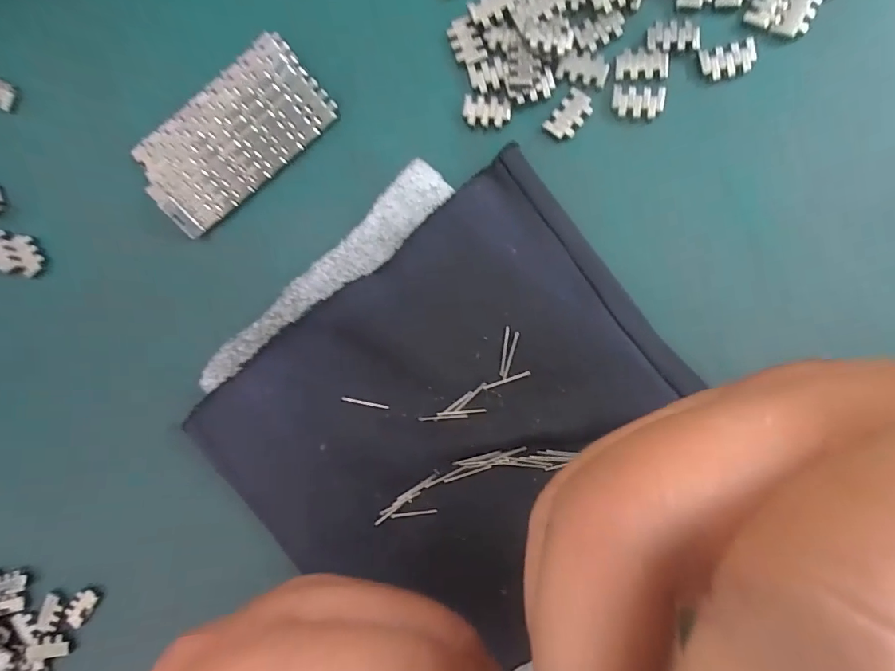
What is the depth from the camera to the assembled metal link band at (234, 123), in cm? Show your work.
Edges: (156, 204), (308, 72)
Actual size across the line of sight: about 8.9 cm
Size in pixels = sqrt((308 - 156)^2 + (204 - 72)^2) = 201 px
Focal length: about 470 px
Distance = focal length * actual size / size in pixels = 470 * 8.9 / 201 = 20.8 cm
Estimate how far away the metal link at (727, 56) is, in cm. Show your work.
Edges: (699, 68), (757, 53)
Actual size across the line of sight: about 2.3 cm
Size in pixels = sqrt((757 - 699)^2 + (68 - 53)^2) = 60 px
Distance = focal length * actual size / size in pixels = 470 * 2.3 / 60 = 18.0 cm
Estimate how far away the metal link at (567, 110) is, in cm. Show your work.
Edges: (587, 94), (551, 137)
Actual size across the line of sight: about 2.3 cm
Size in pixels = sqrt((587 - 551)^2 + (137 - 94)^2) = 56 px
Distance = focal length * actual size / size in pixels = 470 * 2.3 / 56 = 19.3 cm
